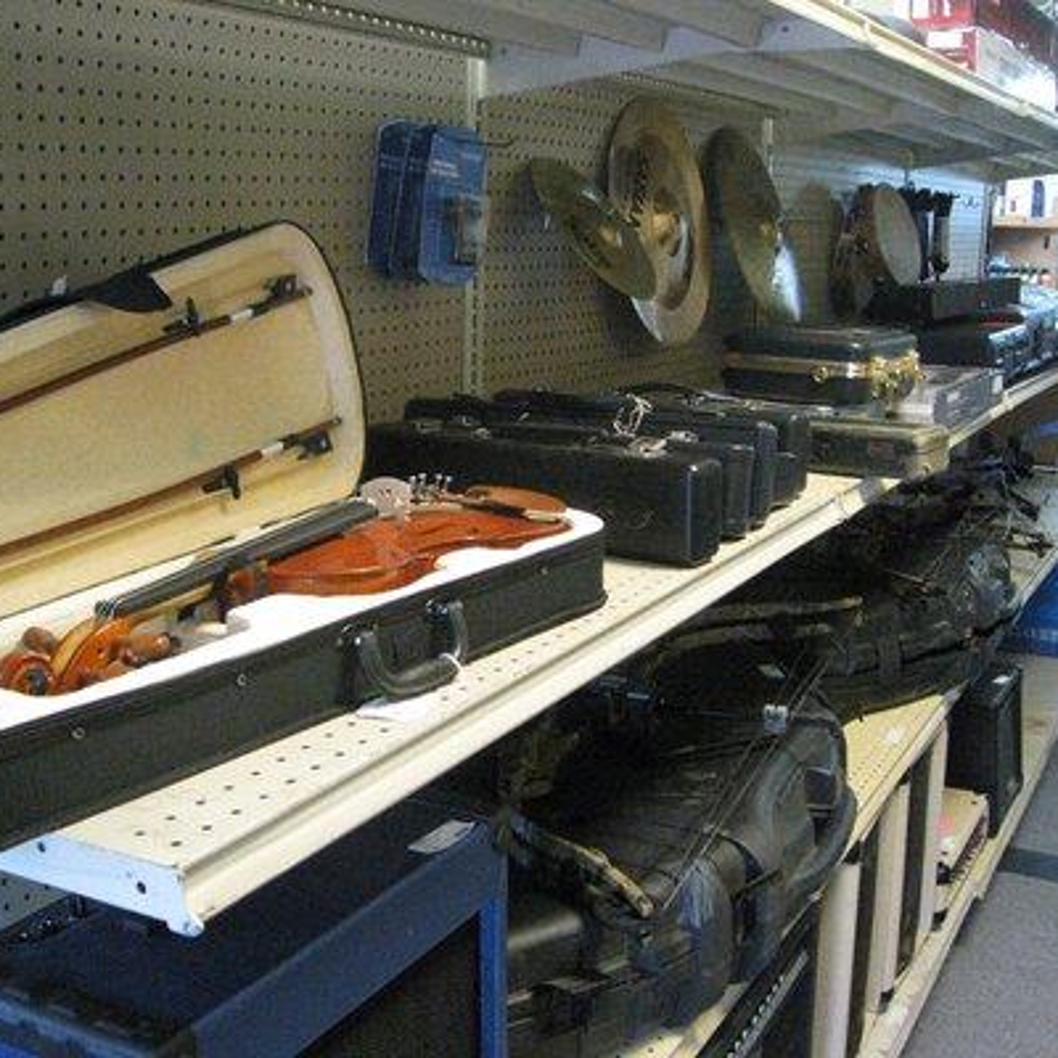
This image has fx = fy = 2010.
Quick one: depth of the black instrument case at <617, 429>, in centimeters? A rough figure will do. around 183 centimetres
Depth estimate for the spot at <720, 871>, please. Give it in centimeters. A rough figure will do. around 179 centimetres
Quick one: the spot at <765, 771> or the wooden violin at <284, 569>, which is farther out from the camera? the spot at <765, 771>
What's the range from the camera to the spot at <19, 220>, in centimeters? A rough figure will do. around 155 centimetres
